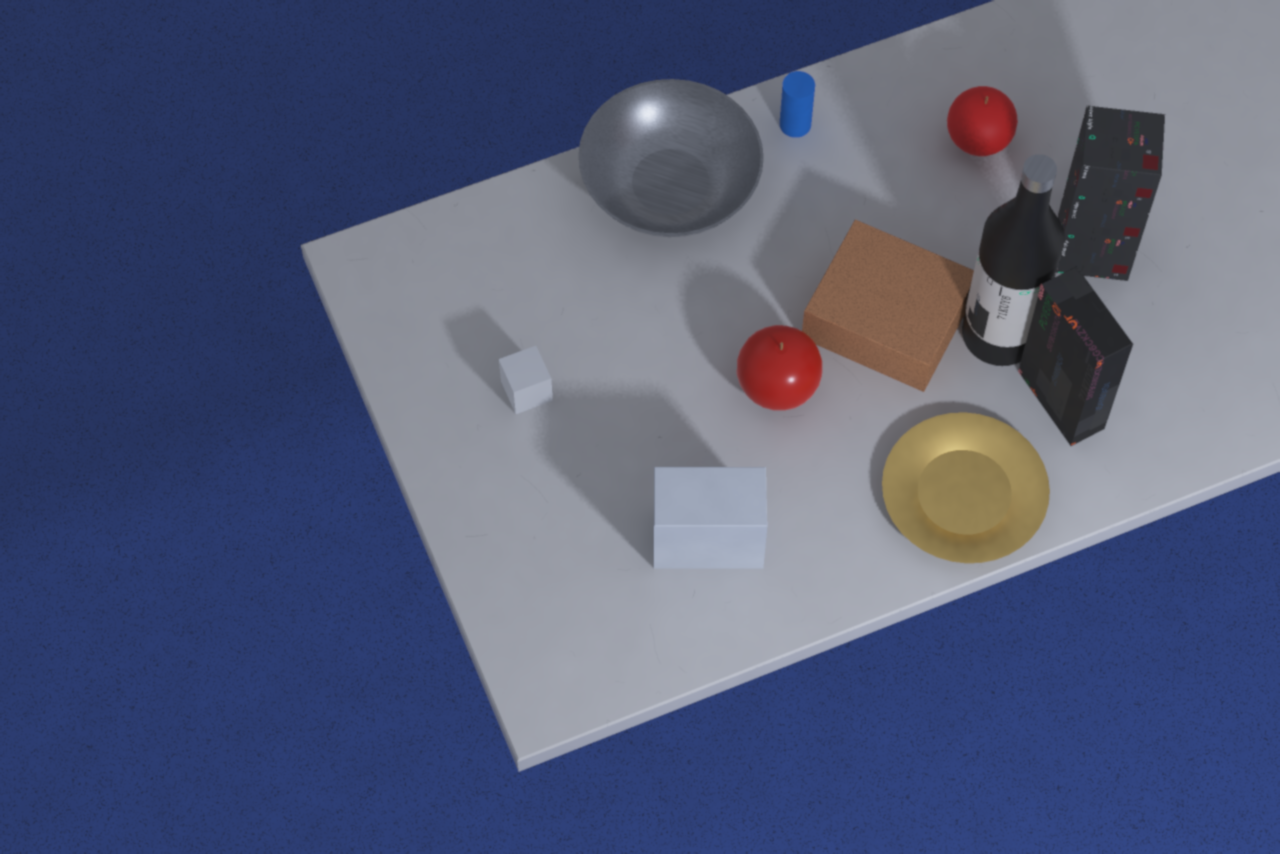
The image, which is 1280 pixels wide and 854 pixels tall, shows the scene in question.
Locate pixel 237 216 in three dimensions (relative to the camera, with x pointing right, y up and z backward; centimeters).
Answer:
(-52.4, 27.4, -347.7)

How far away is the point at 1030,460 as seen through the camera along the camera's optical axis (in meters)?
2.565

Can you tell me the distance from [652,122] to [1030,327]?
0.463m

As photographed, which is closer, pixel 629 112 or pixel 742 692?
pixel 629 112

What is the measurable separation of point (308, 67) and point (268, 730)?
944 millimetres

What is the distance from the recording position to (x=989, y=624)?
3.215m

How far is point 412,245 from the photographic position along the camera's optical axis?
269.0 cm

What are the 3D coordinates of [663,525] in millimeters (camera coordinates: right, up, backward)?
(22, -90, -2443)

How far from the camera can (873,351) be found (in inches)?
102.06

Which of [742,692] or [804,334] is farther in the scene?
[742,692]

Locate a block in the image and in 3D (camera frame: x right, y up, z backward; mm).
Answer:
(526,379), at (-109, 46, -2568)

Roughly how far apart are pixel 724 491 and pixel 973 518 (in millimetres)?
258

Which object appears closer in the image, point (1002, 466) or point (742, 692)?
point (1002, 466)

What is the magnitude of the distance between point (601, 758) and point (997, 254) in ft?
3.112

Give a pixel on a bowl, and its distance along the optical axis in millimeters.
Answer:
(671, 157), 2732 millimeters

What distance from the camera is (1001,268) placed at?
2471 mm

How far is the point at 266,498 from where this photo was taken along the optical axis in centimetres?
329.3

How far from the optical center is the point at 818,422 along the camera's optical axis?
2.599m

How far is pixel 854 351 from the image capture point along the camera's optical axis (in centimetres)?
261.1
